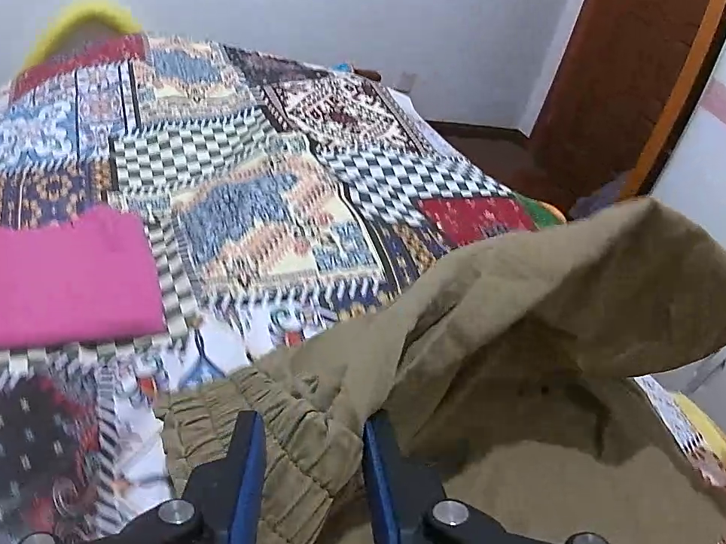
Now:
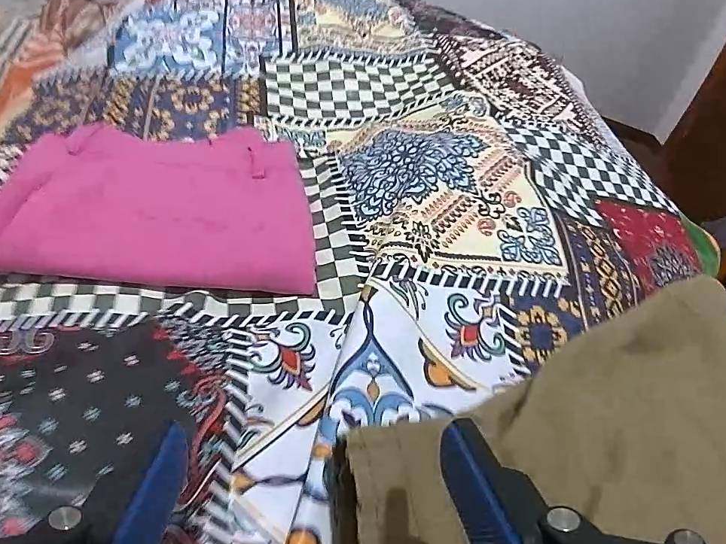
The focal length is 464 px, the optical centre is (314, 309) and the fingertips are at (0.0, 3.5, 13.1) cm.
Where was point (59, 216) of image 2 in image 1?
out of view
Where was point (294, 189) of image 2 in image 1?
[141, 251]
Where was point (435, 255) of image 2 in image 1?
[255, 281]
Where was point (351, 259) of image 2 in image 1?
[192, 299]
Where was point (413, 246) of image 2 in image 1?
[233, 278]
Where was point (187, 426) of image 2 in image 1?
[74, 447]
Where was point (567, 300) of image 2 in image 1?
[385, 293]
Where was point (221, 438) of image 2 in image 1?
[99, 452]
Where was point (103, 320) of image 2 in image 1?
[1, 381]
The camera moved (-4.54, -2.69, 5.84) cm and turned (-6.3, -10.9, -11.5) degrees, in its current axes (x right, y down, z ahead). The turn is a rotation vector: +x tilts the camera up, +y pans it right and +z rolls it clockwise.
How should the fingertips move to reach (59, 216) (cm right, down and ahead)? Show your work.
In image 1: out of view, so can't triangulate
Depth by eye: about 27.5 cm
Right of the camera: about -17.3 cm
Down from the camera: about -6.3 cm
Offset = (right, down, depth) - fingertips = (-17.3, -6.3, 27.5) - (0.0, 3.5, 13.1) = (-17.3, -9.8, 14.4) cm
Would the fingertips close on that exact spot? no
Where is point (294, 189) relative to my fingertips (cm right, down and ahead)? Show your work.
In image 1: (141, 251)
Lens distortion: too large to triangulate
Depth by eye: about 33.7 cm
Right of the camera: about -1.5 cm
Down from the camera: about -8.9 cm
Offset = (right, down, depth) - fingertips = (-1.5, -8.9, 33.7) - (0.0, 3.5, 13.1) = (-1.5, -12.4, 20.6) cm
Would the fingertips close on that exact spot? no
